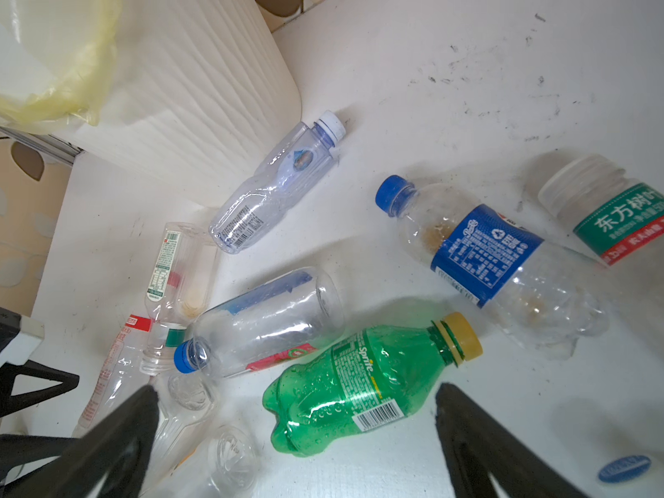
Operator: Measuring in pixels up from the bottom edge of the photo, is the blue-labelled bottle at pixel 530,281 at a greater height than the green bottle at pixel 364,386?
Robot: yes
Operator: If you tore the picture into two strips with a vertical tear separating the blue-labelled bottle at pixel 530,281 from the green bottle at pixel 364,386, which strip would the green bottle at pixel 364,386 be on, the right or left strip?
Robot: left
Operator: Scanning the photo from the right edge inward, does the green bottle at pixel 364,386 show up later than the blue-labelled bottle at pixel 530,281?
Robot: yes
